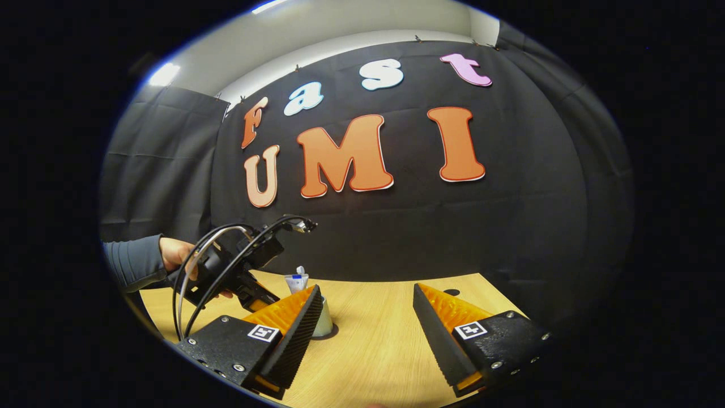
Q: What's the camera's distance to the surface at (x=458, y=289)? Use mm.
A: 437 millimeters
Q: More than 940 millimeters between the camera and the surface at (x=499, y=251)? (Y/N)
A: N
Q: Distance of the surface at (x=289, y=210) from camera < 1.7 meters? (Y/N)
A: Y
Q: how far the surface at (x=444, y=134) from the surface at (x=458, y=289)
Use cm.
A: 56 centimeters
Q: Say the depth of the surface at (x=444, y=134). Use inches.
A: 20 inches
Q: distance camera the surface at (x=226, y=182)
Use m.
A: 0.87 meters
